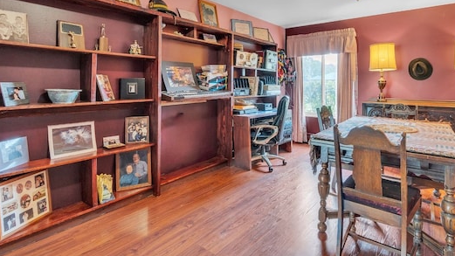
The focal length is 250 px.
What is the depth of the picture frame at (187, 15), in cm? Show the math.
Edges: (177, 12), (197, 17)
Real size ≈ 25.5 cm
Size in pixels = √((197 - 177)² + (17 - 12)²) = 21 px
Depth = focal length · real size / size in pixels = 250 · 25.5 / 21 = 303.6 cm
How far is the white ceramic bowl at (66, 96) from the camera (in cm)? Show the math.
Edges: (45, 90), (82, 90)
Real size ≈ 28.9 cm
Size in pixels = 82 - 45 = 37 px
Depth = focal length · real size / size in pixels = 250 · 28.9 / 37 = 195.3 cm
